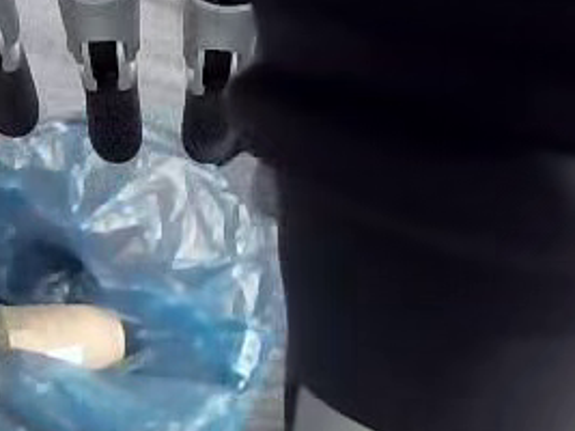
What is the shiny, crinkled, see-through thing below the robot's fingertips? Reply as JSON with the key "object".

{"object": "plastic bag"}

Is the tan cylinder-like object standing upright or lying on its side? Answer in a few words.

Lying on its side

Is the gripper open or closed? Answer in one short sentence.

The fingers in view are extended, so the gripper looks open.

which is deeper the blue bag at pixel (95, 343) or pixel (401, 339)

The blue bag at pixel (95, 343).

